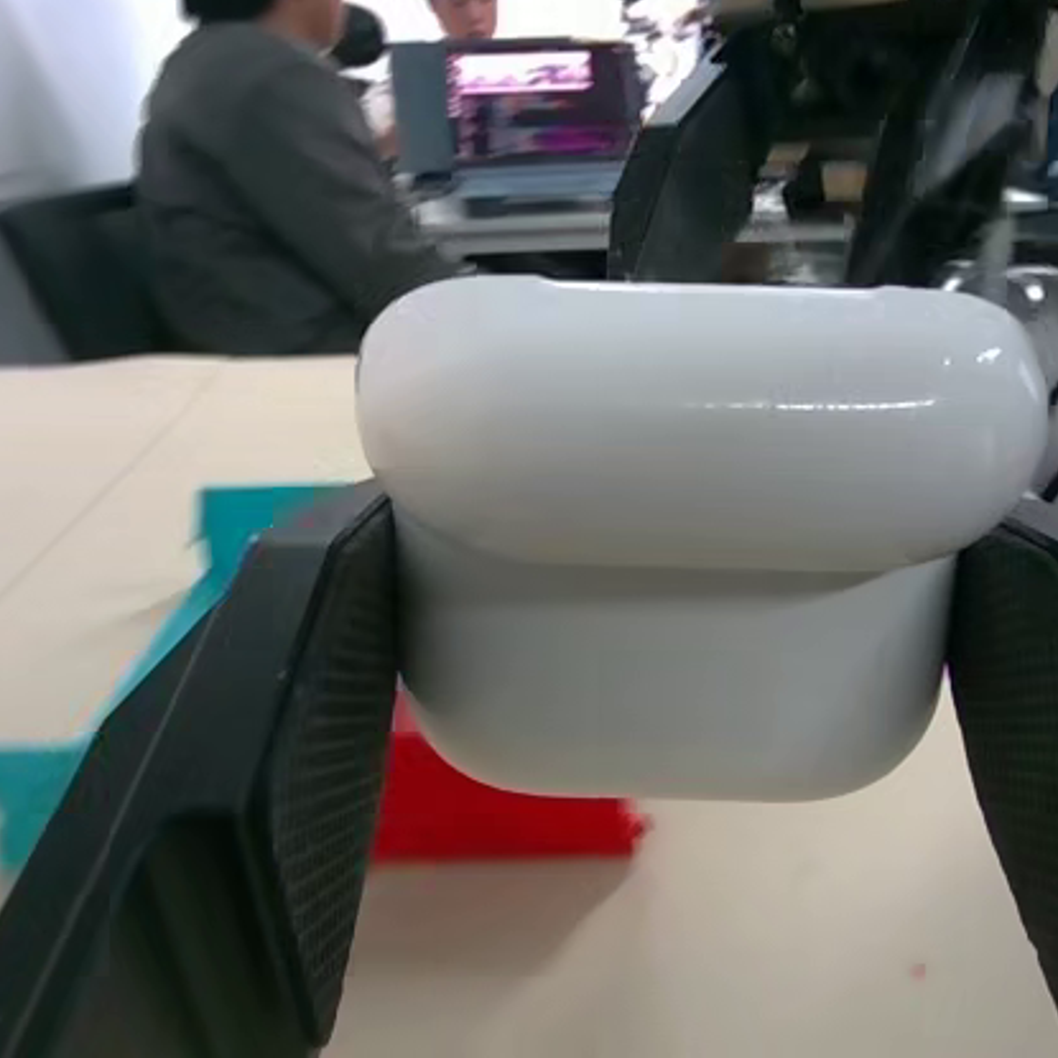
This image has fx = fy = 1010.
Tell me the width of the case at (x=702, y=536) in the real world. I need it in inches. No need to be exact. 2 inches.
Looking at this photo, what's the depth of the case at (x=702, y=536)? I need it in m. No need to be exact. 0.08 metres.
